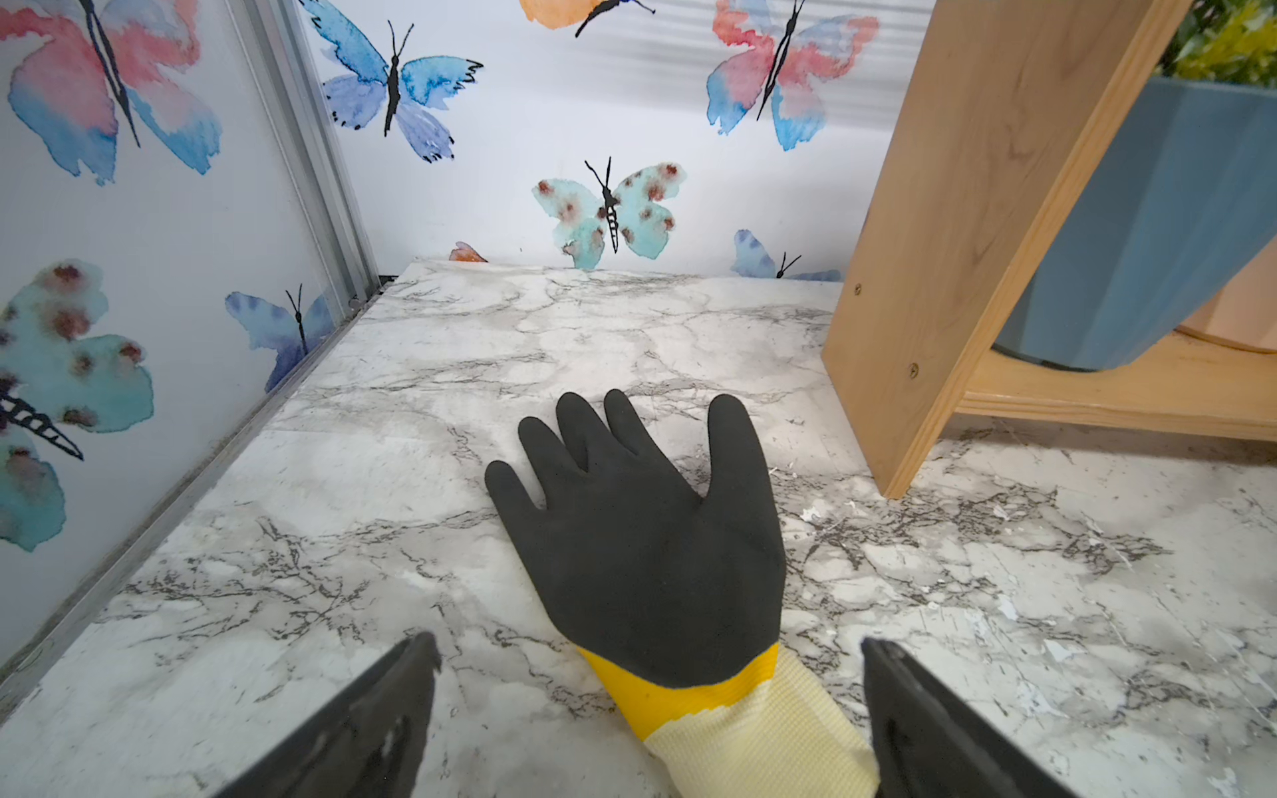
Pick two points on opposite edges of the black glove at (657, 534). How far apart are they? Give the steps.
Physical size: about 12.0 cm
Edge pixels: (523, 562), (775, 510)
Size in pixels = sqrt((775 - 523)^2 + (562 - 510)^2) = 257 px
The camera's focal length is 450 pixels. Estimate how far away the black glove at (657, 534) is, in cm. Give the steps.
Depth = focal length * physical size / size in pixels = 450 * 12.0 / 257 = 21.0 cm
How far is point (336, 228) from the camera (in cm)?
42.3
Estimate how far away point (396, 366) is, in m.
0.334
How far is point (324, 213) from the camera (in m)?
0.417
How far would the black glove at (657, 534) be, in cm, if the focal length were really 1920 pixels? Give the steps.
Depth = focal length * physical size / size in pixels = 1920 * 12.0 / 257 = 89.6 cm
